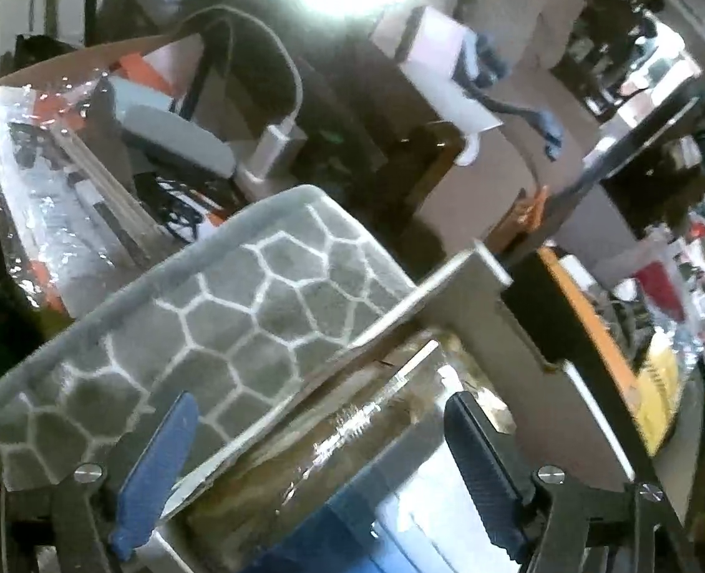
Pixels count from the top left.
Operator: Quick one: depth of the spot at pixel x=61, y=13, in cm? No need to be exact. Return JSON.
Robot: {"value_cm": 47}
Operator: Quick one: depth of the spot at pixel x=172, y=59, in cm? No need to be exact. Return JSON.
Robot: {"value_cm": 44}
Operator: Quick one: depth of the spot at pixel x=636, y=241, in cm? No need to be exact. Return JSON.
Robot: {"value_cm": 38}
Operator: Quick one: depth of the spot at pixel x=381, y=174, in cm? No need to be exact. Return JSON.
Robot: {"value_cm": 39}
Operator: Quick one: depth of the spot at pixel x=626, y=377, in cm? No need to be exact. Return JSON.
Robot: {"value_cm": 22}
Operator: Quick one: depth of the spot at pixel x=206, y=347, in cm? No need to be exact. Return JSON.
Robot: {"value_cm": 16}
